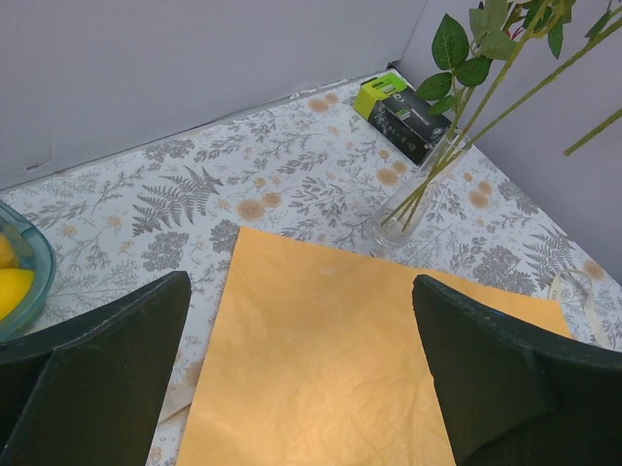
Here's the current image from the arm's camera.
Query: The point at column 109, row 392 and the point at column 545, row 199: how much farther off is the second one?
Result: 26.3 inches
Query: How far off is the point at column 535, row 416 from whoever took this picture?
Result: 2.8 inches
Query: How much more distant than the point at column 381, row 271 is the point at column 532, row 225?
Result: 5.0 inches
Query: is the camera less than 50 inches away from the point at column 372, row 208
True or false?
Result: true
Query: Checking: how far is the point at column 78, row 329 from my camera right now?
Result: 3.4 inches
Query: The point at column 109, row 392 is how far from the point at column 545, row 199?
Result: 33.9 inches
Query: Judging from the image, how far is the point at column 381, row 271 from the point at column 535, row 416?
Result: 20.4 inches
